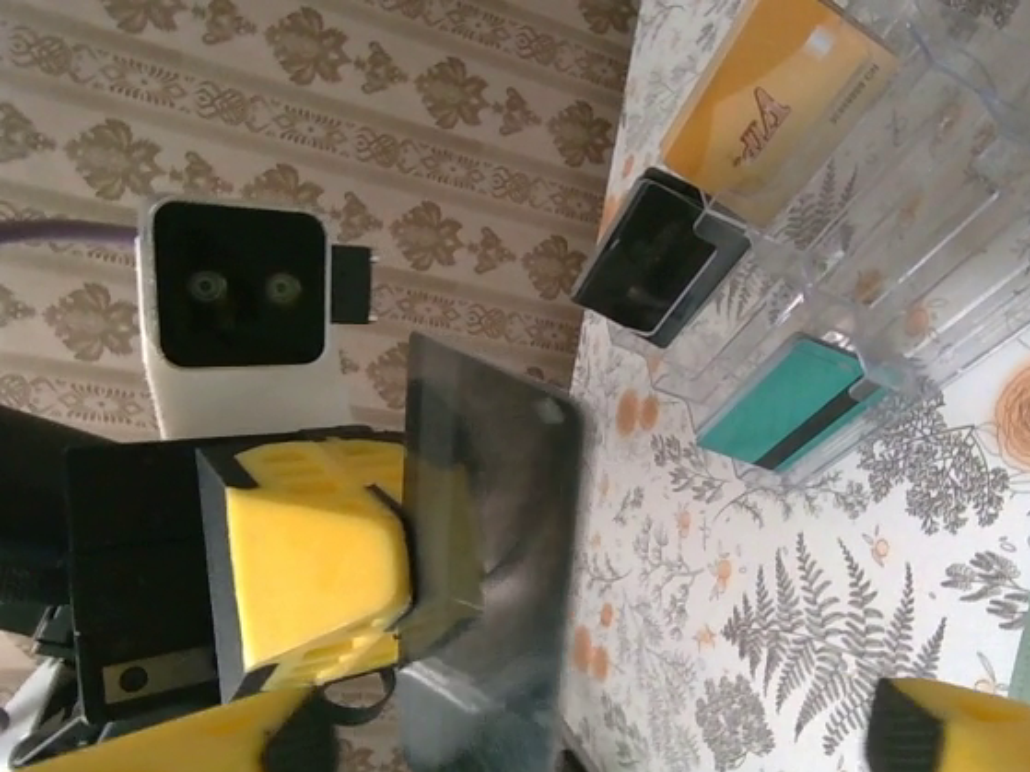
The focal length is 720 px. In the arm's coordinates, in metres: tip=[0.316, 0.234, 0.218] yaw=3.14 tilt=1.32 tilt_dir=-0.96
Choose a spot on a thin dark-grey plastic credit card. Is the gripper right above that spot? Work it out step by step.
Thin dark-grey plastic credit card: at (481, 535)
Spot straight below the gripper: (604, 715)
Gap right in the image ≈ -0.007 m
Gap up in the image ≈ 0.025 m
Image right, in the arm's axes = (cos(yaw), sin(yaw)) = (cos(3.14), sin(3.14)) = (-1.000, 0.002)
Image up, in the arm's axes = (-sin(yaw), cos(yaw)) = (-0.002, -1.000)
Move = gap right × image right + gap up × image up = -0.007 × (-1.000, 0.002) + 0.025 × (-0.002, -1.000) = (0.007, -0.025) m
Target = tip + move = (0.316, 0.234) + (0.007, -0.025) = (0.323, 0.209) m
Length of the move = √(0.007² + (-0.025)²) = 0.026 m
Lined up (within 0.02 m)? 0.026 ≥ 0.02, so no
